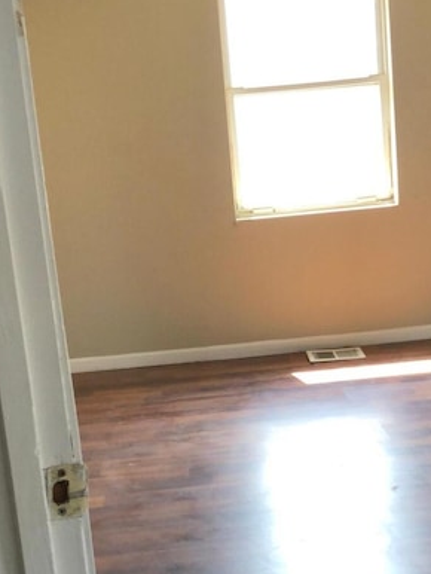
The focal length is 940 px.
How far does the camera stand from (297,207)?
5757 millimetres

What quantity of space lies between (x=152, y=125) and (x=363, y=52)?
131cm

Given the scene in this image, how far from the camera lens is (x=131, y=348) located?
5.81m

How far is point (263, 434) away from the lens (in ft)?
13.7

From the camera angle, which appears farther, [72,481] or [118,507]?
[118,507]

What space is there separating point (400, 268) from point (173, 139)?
1.56 metres

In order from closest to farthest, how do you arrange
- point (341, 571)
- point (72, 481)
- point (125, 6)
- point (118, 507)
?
point (72, 481)
point (341, 571)
point (118, 507)
point (125, 6)

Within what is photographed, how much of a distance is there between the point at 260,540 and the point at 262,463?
2.60ft

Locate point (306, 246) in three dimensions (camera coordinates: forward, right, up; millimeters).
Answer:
(5715, 553, 241)

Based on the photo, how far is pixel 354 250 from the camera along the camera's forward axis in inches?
226

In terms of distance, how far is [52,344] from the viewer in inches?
35.0

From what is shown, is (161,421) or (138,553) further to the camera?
(161,421)

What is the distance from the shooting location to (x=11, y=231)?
86cm

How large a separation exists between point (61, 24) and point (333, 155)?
1.71 meters

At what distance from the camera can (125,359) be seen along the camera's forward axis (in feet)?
19.0

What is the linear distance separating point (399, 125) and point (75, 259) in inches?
81.7

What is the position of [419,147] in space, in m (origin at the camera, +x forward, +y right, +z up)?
(5.68, 1.22, 0.82)

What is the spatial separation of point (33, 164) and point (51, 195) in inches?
190

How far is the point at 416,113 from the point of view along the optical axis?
18.5ft

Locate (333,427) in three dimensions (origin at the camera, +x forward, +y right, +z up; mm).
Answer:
(4183, 534, -633)

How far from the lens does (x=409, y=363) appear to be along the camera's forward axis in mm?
5222

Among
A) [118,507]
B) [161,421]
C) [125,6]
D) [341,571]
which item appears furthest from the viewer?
[125,6]
